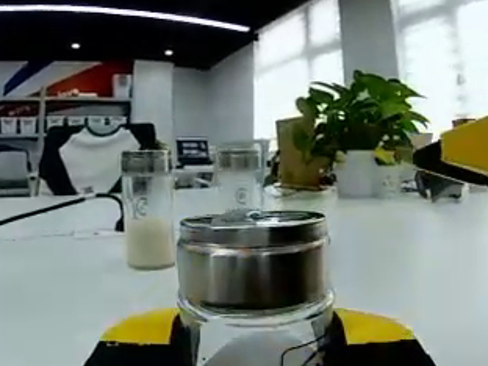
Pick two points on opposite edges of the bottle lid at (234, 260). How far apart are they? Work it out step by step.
Real size ≈ 4.3 cm
Endpoints: (177, 260), (326, 260)
Apparent size = 326 - 177 = 149 px
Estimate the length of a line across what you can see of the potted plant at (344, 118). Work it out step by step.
Real size ≈ 29.3 cm
Endpoints: (309, 93), (391, 152)
Apparent size = √((391 - 309)² + (152 - 93)²) = 101 px
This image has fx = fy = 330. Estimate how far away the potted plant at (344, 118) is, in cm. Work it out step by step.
Distance = focal length × real size / apparent size = 330 × 29.3 / 101 = 95.7 cm
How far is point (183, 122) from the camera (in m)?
5.38
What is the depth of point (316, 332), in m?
0.09
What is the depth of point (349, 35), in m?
2.93
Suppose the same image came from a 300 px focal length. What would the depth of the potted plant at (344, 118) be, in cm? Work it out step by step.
Distance = focal length × real size / apparent size = 300 × 29.3 / 101 = 87.0 cm
